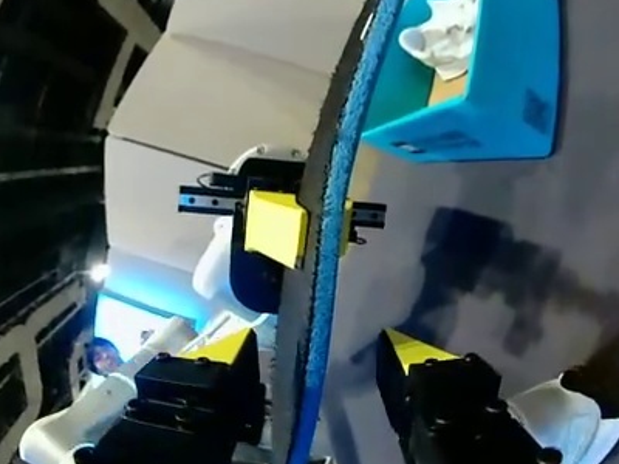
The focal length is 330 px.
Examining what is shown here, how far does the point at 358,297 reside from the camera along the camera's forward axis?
0.748 metres

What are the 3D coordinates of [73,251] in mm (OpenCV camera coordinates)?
(-3855, 379, 4304)

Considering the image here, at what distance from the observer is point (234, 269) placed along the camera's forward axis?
0.742ft

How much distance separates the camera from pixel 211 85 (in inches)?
61.08

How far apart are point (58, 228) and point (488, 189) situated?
5312 mm

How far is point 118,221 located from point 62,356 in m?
4.586

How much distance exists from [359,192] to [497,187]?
134.2 cm

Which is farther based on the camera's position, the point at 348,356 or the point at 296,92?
the point at 296,92

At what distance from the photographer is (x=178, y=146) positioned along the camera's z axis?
1.467m

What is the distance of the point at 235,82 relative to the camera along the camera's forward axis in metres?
1.591

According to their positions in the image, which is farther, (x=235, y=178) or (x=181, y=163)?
(x=181, y=163)

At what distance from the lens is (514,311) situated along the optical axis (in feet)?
0.996

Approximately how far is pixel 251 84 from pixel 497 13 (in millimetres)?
1559

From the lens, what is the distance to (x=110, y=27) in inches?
130.67

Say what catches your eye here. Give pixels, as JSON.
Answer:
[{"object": "insole", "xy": [345, 127]}]

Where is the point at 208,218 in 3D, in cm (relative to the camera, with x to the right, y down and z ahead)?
(-53.8, -6.6, 167.1)

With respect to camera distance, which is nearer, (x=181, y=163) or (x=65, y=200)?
(x=181, y=163)

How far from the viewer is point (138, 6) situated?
11.890 feet
